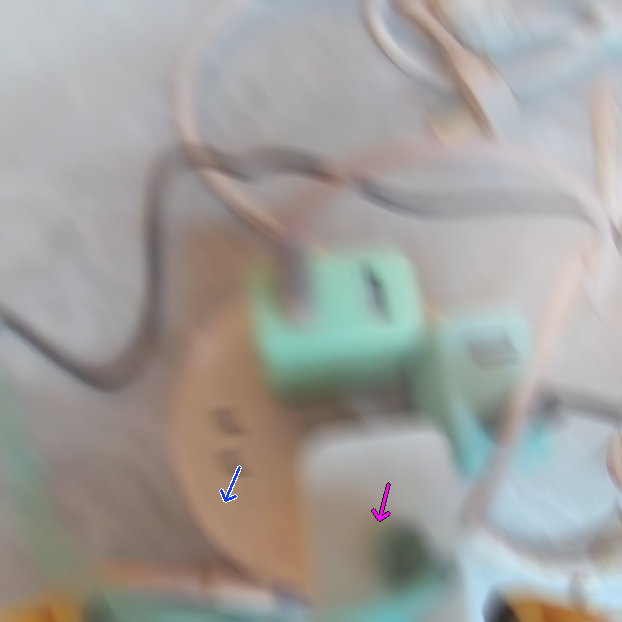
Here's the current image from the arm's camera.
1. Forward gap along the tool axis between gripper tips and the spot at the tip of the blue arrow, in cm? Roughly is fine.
7 cm
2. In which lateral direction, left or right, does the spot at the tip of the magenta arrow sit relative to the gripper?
right
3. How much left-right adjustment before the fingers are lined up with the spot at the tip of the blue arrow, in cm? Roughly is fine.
1 cm left
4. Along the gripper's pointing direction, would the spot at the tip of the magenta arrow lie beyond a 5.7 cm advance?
no
